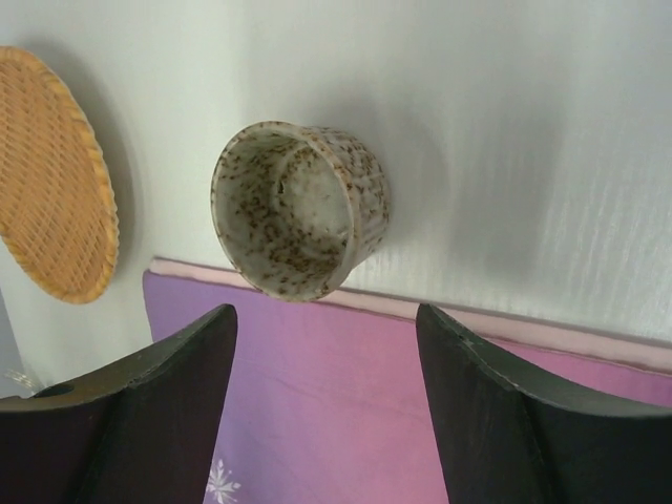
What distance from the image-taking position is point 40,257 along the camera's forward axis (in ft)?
1.069

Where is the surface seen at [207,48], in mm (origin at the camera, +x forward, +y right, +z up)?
(198, -62, 100)

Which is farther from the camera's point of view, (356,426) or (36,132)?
(36,132)

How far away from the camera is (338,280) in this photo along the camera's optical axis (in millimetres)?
151

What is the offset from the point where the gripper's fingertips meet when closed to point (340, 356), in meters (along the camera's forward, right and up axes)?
(0.060, 0.006, -0.031)

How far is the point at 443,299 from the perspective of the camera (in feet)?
0.565

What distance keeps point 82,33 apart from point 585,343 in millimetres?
306

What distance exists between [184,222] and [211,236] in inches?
0.89

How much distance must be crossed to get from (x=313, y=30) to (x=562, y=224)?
12.2cm

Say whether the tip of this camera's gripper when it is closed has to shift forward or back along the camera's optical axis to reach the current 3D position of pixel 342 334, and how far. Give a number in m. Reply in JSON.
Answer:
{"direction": "forward", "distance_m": 0.055}

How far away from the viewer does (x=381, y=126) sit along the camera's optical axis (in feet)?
0.540

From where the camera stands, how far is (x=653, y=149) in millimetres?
123

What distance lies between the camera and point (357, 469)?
225 mm

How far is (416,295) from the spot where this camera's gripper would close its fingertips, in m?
0.048

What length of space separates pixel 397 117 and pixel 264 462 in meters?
0.228

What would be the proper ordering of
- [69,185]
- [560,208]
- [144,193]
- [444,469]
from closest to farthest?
[444,469], [560,208], [144,193], [69,185]

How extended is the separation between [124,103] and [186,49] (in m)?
0.062

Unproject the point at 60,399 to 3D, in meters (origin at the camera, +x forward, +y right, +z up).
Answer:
(0.066, -0.045, -0.024)

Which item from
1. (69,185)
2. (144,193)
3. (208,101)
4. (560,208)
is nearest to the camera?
(560,208)

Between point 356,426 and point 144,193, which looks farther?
point 144,193

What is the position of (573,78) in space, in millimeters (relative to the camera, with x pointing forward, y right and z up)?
(128, 75, 56)

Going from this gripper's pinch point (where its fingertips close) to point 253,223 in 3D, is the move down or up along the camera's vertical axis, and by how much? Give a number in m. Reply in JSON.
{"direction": "up", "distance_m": 0.035}

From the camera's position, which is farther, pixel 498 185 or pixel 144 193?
pixel 144 193

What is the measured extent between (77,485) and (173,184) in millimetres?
201

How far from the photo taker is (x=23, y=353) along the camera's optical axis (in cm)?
43.6

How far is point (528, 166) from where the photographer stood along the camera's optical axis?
0.465 feet

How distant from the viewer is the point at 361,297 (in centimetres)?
19.2
